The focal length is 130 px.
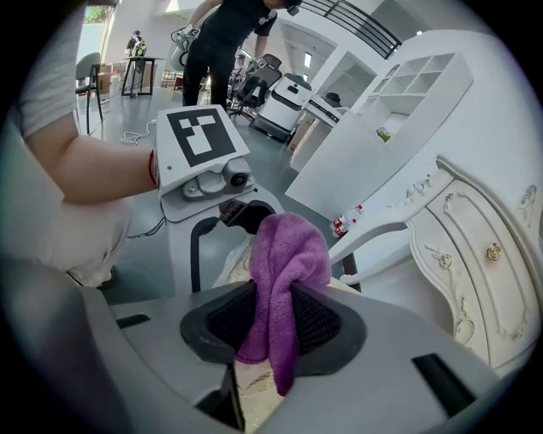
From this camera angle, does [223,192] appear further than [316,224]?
No

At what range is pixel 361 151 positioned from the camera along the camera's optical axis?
2.279 ft

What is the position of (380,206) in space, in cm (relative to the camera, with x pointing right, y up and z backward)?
(78.2, 8.3, -77.6)

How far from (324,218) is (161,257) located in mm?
1192

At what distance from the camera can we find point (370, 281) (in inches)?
23.56

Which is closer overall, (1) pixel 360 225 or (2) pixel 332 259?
(1) pixel 360 225

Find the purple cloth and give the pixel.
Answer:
(284, 264)

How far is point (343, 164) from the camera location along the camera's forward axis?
0.787m

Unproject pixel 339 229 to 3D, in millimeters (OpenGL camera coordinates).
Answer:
(558, -98, -1006)

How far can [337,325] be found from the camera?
4.7 cm

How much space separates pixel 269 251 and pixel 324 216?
43.32 inches

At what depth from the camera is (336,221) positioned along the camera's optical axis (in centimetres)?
105.6

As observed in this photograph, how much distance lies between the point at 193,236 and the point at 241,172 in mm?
71

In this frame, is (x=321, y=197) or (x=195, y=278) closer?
(x=195, y=278)

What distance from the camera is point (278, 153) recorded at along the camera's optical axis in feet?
5.194

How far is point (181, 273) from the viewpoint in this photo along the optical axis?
0.086 m

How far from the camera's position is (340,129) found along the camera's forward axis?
25.24 inches

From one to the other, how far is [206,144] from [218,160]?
1.8 cm
